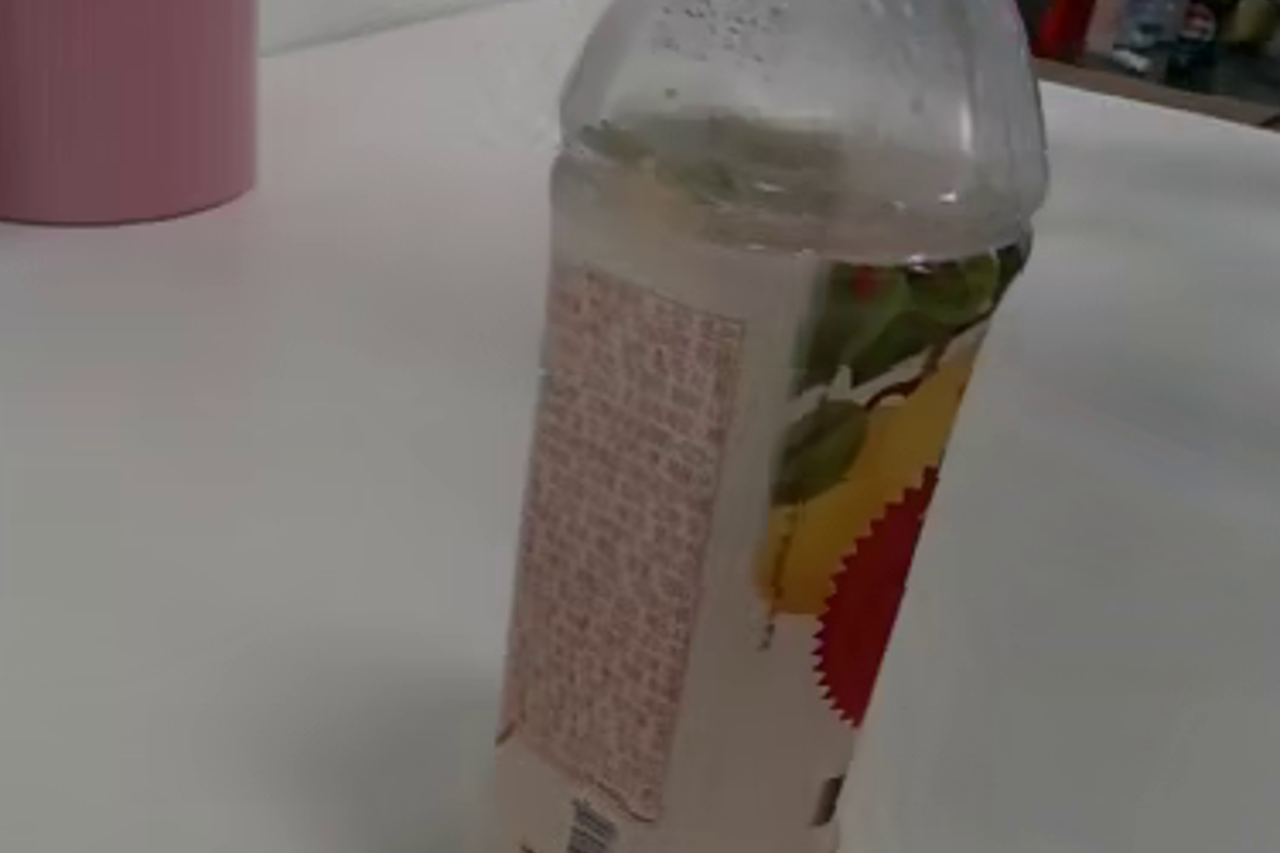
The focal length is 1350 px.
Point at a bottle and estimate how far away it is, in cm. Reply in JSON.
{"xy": [783, 220], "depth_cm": 16.2}
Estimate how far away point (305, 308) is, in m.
0.49
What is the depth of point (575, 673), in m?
0.22
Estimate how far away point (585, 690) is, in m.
0.21
